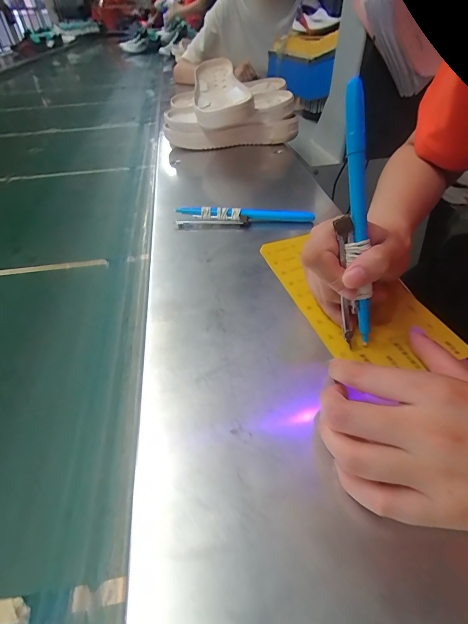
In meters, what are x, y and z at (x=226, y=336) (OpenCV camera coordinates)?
(-0.006, 0.020, 0.258)

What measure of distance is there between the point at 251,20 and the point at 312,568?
146.1 centimetres

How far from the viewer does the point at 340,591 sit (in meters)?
0.14

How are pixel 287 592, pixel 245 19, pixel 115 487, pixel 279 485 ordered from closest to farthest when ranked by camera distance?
pixel 287 592 → pixel 279 485 → pixel 115 487 → pixel 245 19

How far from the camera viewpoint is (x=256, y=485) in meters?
0.18

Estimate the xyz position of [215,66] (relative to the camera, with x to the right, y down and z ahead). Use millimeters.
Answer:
(-35, -479, 615)

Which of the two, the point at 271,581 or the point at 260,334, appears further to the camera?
the point at 260,334

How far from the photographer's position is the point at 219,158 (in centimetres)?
59.0

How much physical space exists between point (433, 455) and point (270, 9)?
4.857 ft

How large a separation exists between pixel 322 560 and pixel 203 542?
0.06 metres

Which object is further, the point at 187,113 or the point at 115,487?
the point at 187,113

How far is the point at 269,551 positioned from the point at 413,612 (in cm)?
6.5

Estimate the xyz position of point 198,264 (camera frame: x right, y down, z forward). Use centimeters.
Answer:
(-3.8, -5.0, 33.2)

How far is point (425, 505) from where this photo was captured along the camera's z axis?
0.486ft

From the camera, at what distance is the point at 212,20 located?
1014 millimetres

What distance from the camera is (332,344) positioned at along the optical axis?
0.25m

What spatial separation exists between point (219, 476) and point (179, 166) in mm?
513

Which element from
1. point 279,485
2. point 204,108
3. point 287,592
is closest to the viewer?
point 287,592

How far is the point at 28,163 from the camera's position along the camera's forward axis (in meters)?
0.69

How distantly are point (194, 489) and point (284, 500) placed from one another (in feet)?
0.17

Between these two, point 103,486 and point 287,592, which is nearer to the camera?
point 287,592

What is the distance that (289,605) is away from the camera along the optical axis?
0.461 ft

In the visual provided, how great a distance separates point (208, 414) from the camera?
210 mm
